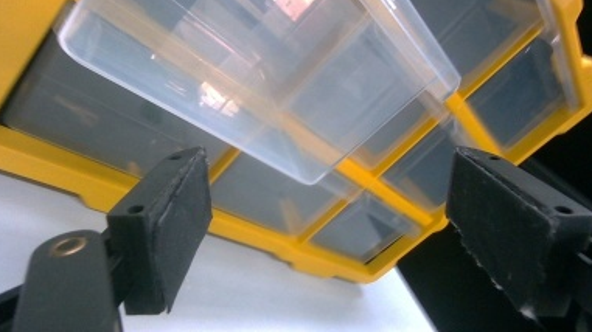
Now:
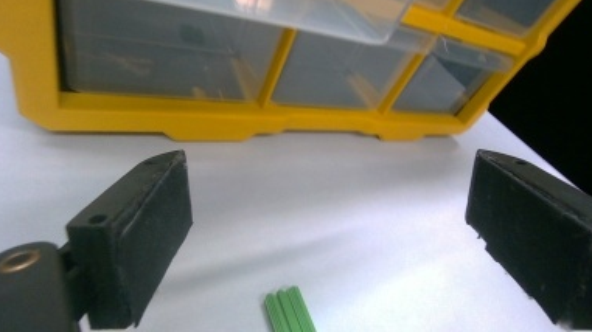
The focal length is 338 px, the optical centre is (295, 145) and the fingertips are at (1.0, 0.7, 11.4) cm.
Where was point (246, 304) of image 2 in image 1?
out of view
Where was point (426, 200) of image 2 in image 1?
out of view
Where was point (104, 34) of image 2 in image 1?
[69, 87]
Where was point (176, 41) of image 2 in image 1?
[133, 114]
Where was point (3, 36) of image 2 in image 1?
out of view
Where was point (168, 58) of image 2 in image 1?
[119, 125]
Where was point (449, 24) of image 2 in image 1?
[374, 183]
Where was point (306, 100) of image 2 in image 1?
[234, 208]
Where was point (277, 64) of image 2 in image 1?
[218, 167]
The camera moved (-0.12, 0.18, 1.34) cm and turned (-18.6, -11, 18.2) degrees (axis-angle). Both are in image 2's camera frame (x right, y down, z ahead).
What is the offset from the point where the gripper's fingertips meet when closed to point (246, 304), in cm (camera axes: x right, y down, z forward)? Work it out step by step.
Match in image 1: out of view, so can't triangulate
Depth ~ 16.3 cm
Right of the camera = (x - centre x) * depth / focal length = (246 - 295) * 16.3 / 338 = -2.4 cm
Down from the camera = (y - centre y) * depth / focal length = (304 - 145) * 16.3 / 338 = 7.7 cm
From the fingertips = (right, down, depth) - fingertips = (-2.4, 7.7, 16.3) - (1.0, 0.7, 11.4) = (-3.4, 7.0, 4.9) cm
Would closing now pinch that exact spot? no
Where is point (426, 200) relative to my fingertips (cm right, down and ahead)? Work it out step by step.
Match in image 1: out of view, so can't triangulate
Depth ~ 28.1 cm
Right of the camera = (x - centre x) * depth / focal length = (426 - 295) * 28.1 / 338 = 10.9 cm
Down from the camera = (y - centre y) * depth / focal length = (200 - 145) * 28.1 / 338 = 4.6 cm
From the fingertips = (right, down, depth) - fingertips = (10.9, 4.6, 28.1) - (1.0, 0.7, 11.4) = (9.9, 3.9, 16.7) cm
Would closing now pinch that exact spot? no
